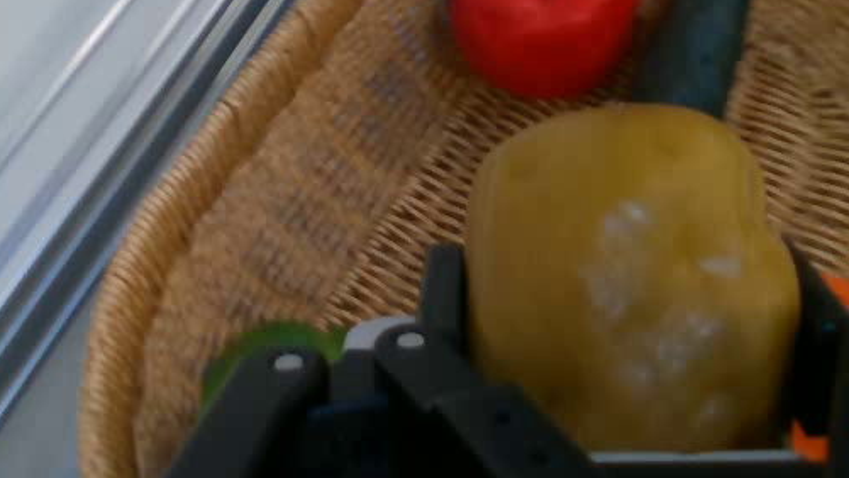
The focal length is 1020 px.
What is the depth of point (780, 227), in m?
0.371
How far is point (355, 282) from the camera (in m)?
0.372
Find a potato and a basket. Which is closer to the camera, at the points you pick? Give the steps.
Potato: at (619, 283), depth: about 14.7 cm
Basket: at (265, 148), depth: about 35.7 cm
Comparison: 14.7 < 35.7
Closer to the camera: potato
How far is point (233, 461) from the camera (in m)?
0.111
